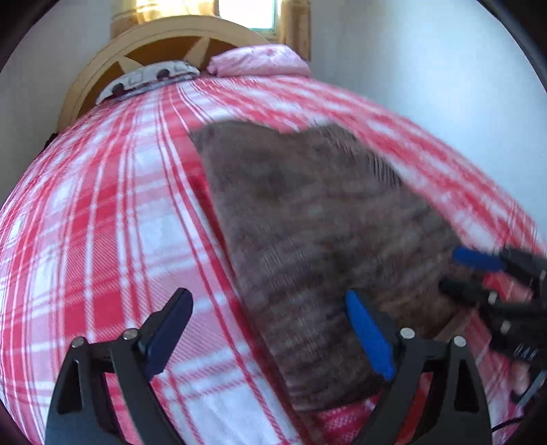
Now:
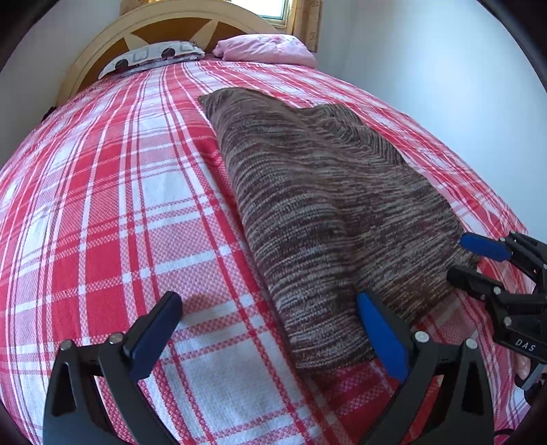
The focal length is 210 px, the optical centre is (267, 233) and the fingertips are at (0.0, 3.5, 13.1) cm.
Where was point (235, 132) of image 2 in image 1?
[221, 177]
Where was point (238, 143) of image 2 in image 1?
[225, 189]
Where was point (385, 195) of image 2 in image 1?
[381, 223]
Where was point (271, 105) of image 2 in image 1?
[260, 138]
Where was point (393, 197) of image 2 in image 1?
[390, 224]
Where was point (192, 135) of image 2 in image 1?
[186, 171]
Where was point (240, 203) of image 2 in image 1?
[230, 251]
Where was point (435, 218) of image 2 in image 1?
[435, 238]
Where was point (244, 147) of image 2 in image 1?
[231, 194]
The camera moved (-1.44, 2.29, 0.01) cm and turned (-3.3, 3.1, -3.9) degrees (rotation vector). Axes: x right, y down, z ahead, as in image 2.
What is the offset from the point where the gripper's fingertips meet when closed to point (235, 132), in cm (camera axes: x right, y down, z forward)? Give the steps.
Match in image 1: (221, 177)
Lens distortion: too large to triangulate
Estimated depth ~ 15.0 cm
Right of the camera ~ -2.5 cm
Down from the camera ~ -7.9 cm
Offset = (right, down, depth) - fingertips = (-2.5, -7.9, 15.0) - (0.0, 3.5, 13.1) = (-2.5, -11.4, 1.9) cm
Would closing now pinch that exact spot? no
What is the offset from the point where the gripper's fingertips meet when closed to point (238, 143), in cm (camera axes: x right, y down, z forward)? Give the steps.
Match in image 1: (225, 189)
Lens distortion: too large to triangulate
Estimated depth ~ 14.5 cm
Right of the camera ~ -2.2 cm
Down from the camera ~ -6.7 cm
Offset = (right, down, depth) - fingertips = (-2.2, -6.7, 14.5) - (0.0, 3.5, 13.1) = (-2.2, -10.2, 1.4) cm
Would closing now pinch that exact spot? no
